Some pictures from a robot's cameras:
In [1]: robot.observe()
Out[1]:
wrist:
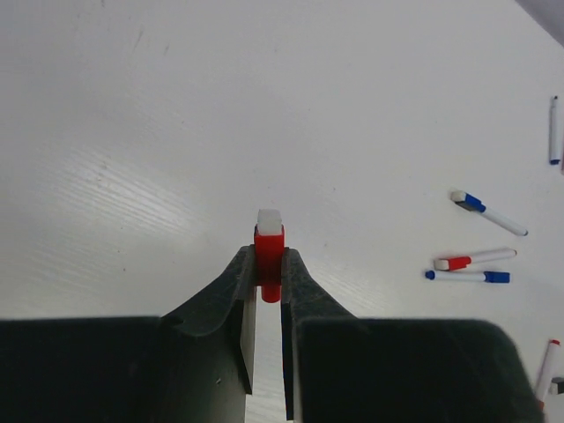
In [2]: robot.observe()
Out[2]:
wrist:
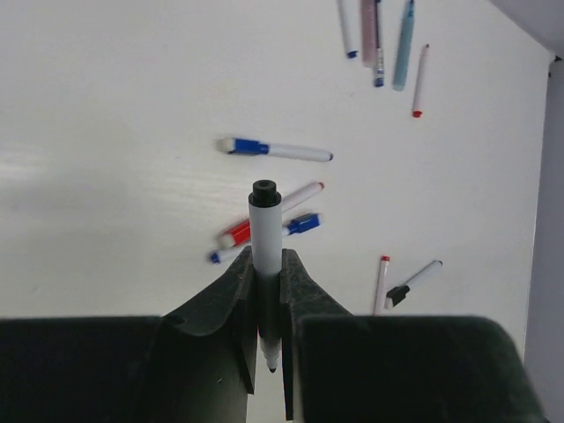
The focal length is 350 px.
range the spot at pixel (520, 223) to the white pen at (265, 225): 60.7 centimetres.
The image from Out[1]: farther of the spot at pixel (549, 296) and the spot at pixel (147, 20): The spot at pixel (549, 296).
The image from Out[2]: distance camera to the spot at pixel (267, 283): 11.5 centimetres.
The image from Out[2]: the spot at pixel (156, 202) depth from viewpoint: 24.6 centimetres.
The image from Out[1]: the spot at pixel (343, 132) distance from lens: 32.2 centimetres.
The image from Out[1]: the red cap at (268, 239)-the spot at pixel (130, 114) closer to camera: The red cap at (268, 239).
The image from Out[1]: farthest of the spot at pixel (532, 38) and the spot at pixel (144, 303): The spot at pixel (532, 38).
